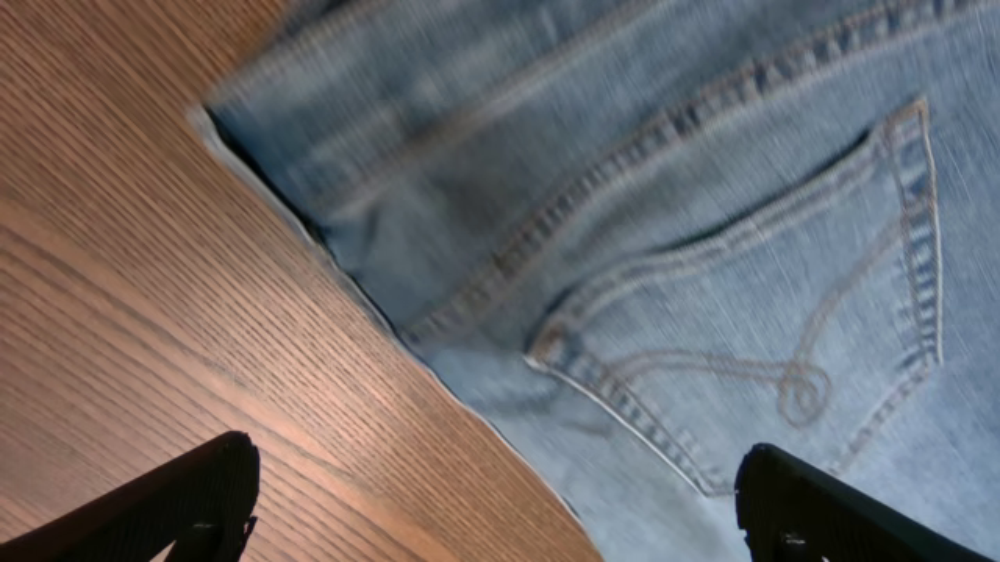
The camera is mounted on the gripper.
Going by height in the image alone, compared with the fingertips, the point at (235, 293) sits higher.
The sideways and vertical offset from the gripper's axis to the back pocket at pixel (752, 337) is 0.107 metres to the right and 0.043 metres down.
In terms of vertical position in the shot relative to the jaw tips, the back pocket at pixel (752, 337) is further up.
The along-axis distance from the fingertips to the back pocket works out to 0.111 metres.
